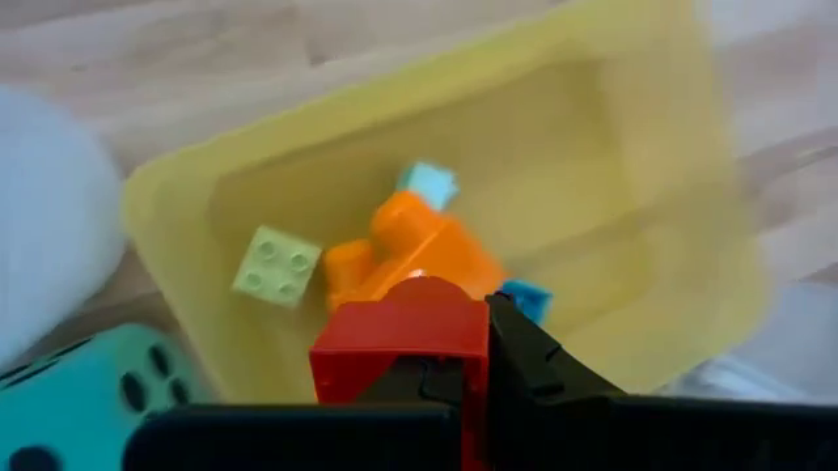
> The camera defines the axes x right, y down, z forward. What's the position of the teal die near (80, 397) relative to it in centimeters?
[-12.1, 5.6, 14.8]
